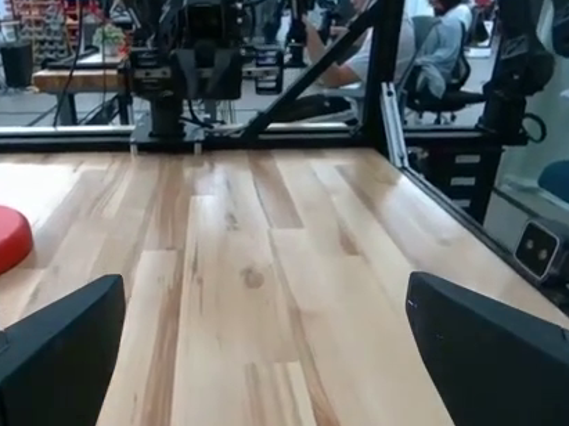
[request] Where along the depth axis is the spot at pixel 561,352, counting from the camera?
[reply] About 7.0cm from the camera.
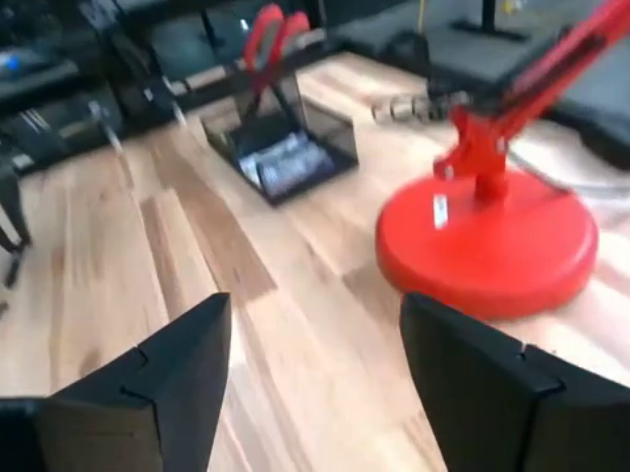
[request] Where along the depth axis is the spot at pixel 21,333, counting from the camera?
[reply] About 34.4cm from the camera.
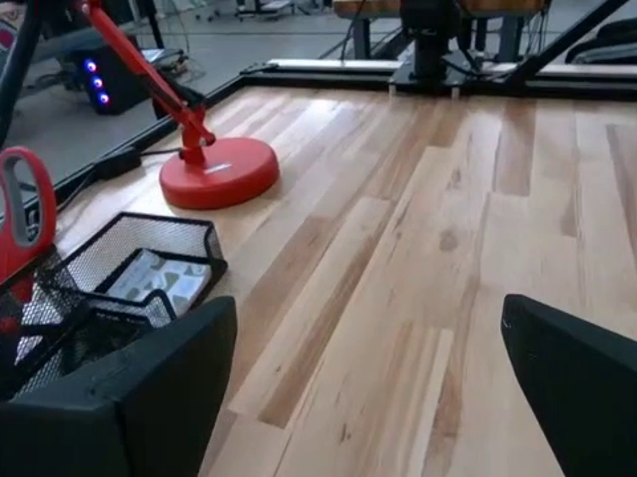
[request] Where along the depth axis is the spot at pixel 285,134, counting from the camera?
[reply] About 66.6cm from the camera.
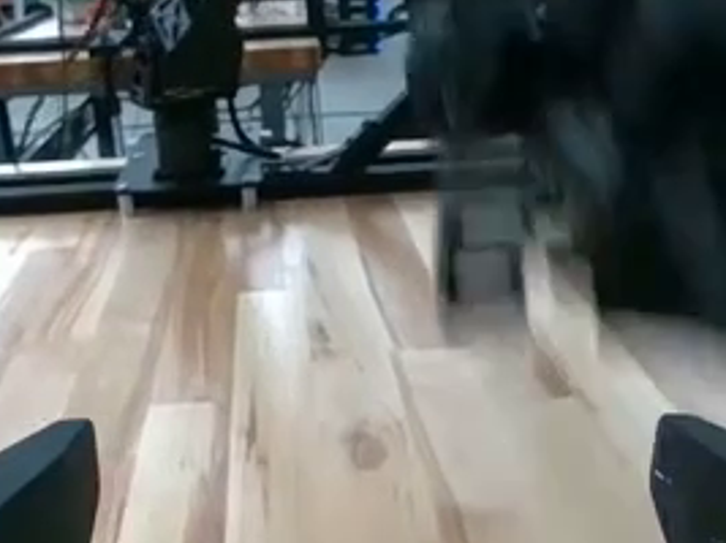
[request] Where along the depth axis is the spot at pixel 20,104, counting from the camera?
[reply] About 195.7cm from the camera.
